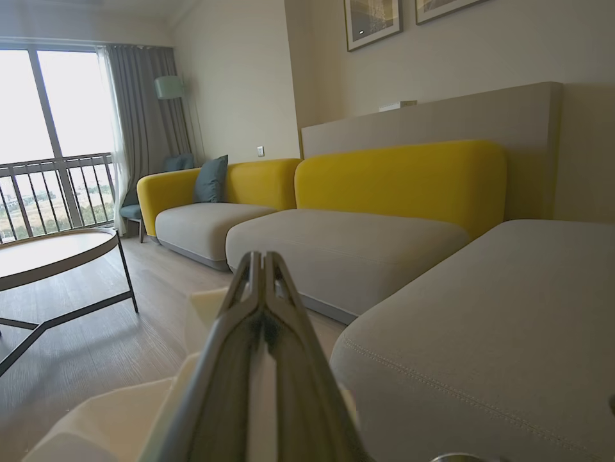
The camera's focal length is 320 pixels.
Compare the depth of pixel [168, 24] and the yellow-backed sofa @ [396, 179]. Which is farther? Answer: Pixel [168, 24] is the more distant one.
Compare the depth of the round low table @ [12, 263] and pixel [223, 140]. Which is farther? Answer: Pixel [223, 140] is the more distant one.
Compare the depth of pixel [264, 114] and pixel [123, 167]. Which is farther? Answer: Pixel [123, 167] is the more distant one.
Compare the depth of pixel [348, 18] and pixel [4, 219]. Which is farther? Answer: Pixel [4, 219] is the more distant one.
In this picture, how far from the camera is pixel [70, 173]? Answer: Estimated at 2.82 meters.
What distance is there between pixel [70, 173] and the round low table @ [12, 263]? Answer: I get 2.34 meters.
